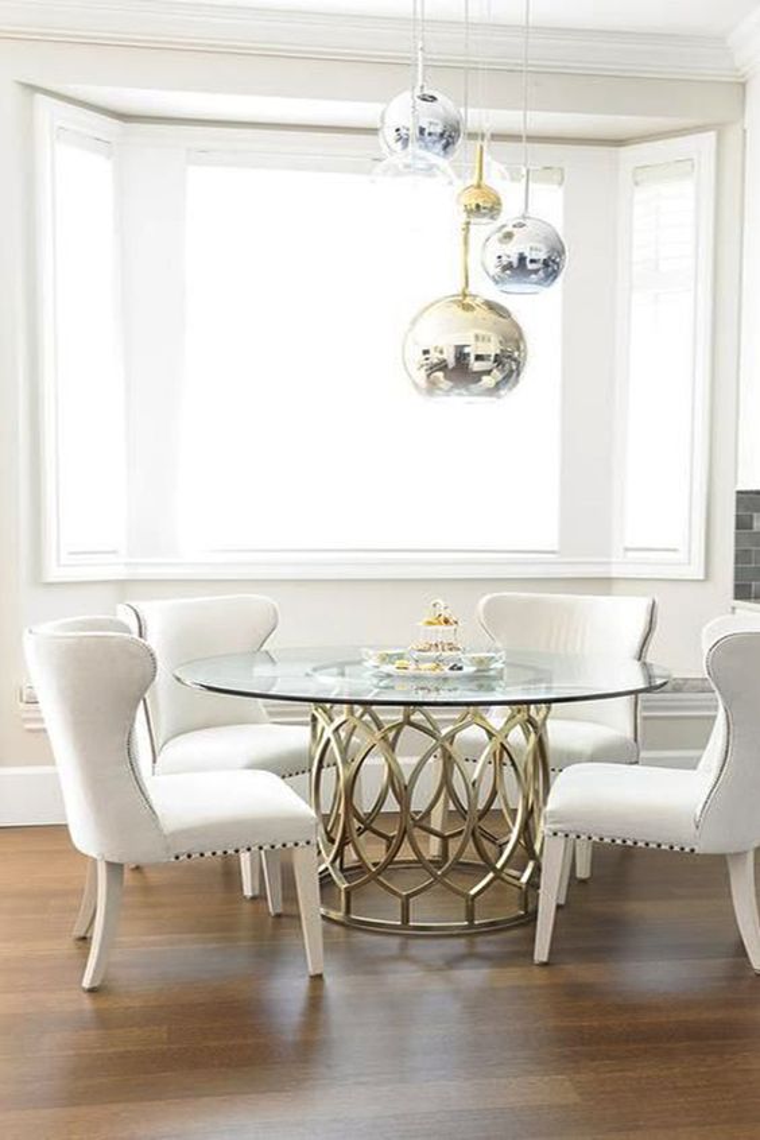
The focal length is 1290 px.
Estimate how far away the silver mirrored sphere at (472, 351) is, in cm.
313.1
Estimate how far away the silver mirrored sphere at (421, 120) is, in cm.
319.1
